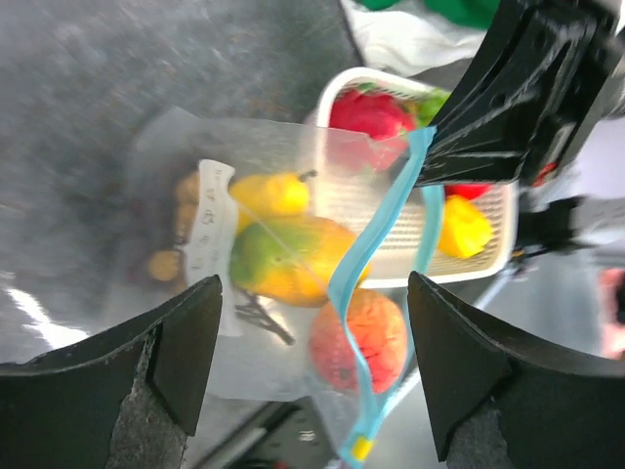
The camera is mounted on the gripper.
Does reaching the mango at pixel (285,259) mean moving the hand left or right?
Left.
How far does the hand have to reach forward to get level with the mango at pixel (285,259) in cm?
6.7 cm.
